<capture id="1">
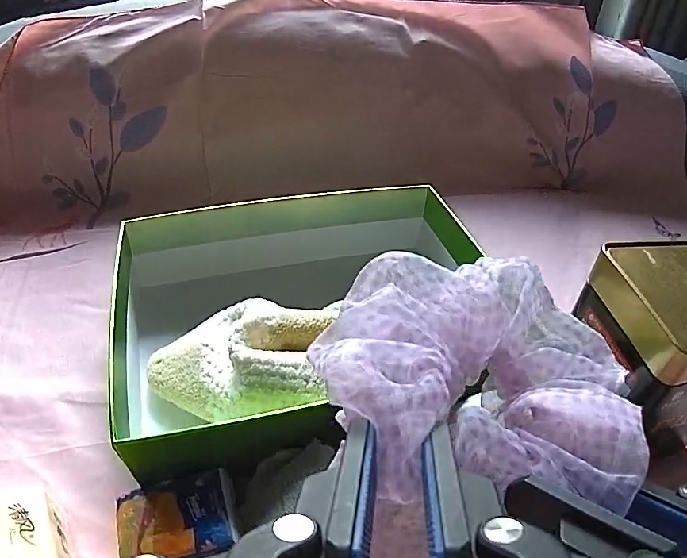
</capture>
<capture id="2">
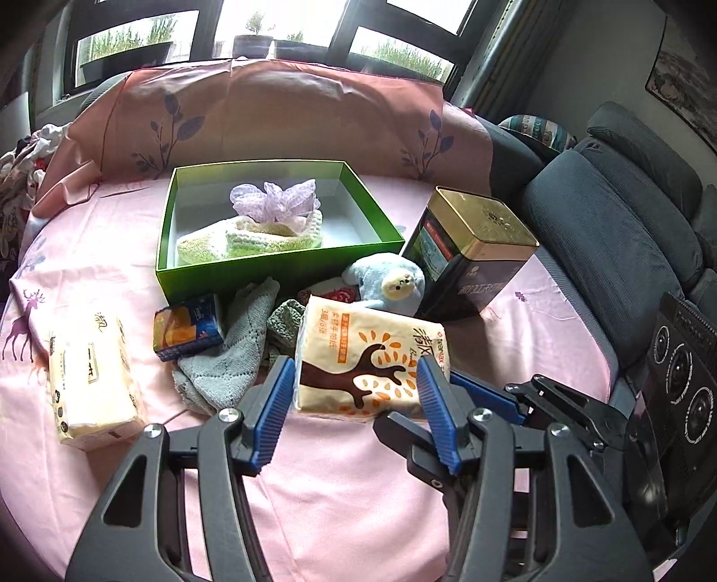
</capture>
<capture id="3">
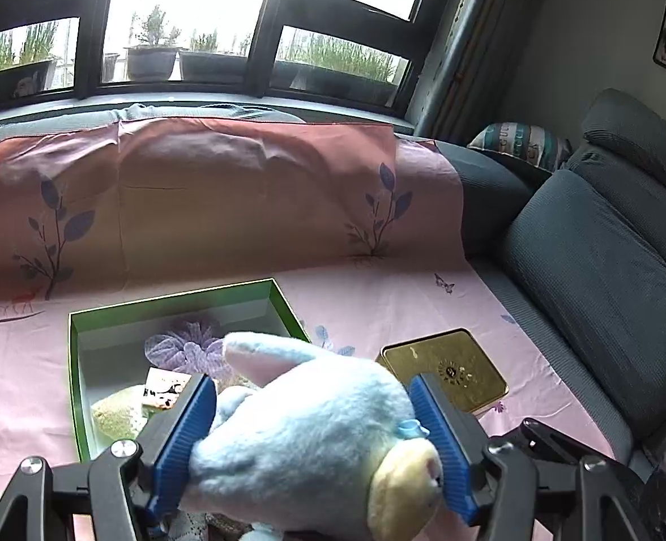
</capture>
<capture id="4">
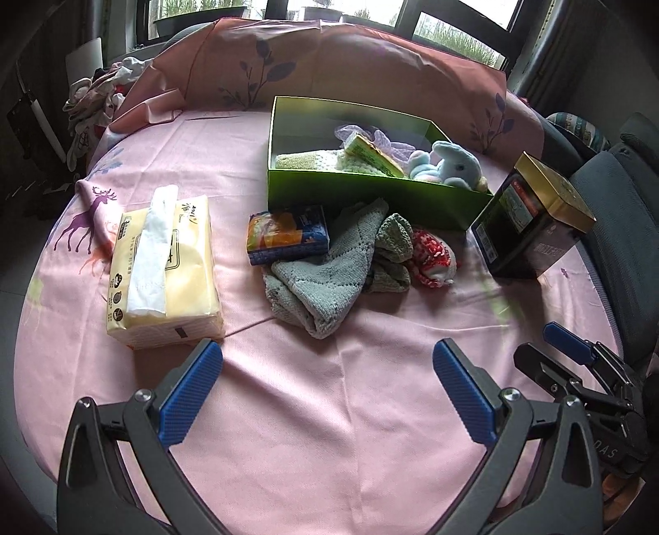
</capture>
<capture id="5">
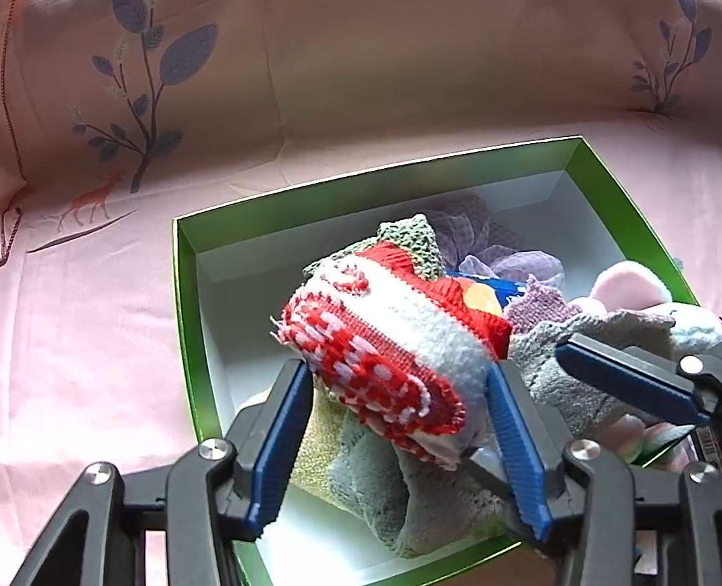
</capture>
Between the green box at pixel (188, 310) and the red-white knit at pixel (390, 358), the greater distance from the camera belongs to the green box.
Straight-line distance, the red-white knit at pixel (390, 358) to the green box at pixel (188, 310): 125 millimetres.
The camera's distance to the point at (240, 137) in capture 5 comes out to 350 millimetres.
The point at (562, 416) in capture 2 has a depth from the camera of 104 millimetres.
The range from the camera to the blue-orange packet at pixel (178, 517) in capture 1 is 230 millimetres.
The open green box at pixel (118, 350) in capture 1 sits 280 millimetres from the camera.
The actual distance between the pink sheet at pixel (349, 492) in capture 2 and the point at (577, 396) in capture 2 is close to 191 millimetres.
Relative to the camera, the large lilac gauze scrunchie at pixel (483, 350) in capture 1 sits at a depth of 139 millimetres.
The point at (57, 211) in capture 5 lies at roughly 291 millimetres from the camera.
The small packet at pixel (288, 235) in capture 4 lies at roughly 213 millimetres from the camera.
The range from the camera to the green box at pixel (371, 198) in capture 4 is 247 millimetres.
